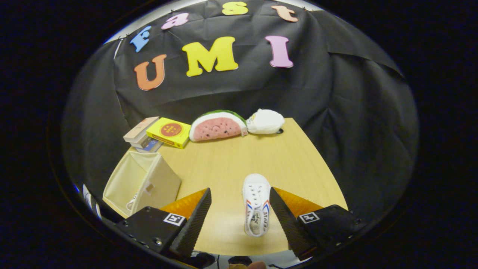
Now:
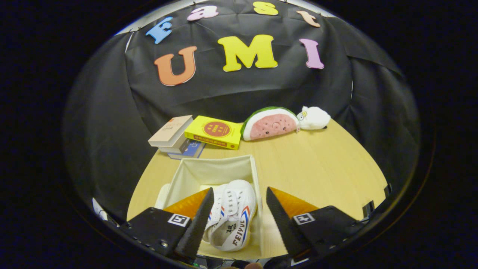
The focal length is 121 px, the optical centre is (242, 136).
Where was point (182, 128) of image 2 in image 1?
[146, 128]
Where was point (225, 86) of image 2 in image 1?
[188, 90]
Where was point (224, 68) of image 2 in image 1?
[188, 74]
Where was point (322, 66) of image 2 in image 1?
[290, 64]
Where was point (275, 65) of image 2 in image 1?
[236, 66]
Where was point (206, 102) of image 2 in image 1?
[174, 105]
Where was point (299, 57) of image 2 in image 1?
[263, 56]
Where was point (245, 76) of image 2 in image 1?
[206, 80]
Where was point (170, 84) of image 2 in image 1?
[145, 89]
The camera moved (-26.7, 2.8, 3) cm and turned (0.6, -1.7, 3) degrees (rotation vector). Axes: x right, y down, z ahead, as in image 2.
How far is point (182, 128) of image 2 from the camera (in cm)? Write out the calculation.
Same point in image 1: (146, 128)
Lens distortion: too large to triangulate
Estimated depth: about 55.6 cm
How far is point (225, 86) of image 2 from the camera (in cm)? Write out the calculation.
Same point in image 1: (188, 90)
Lens distortion: too large to triangulate
Estimated depth: about 70.6 cm
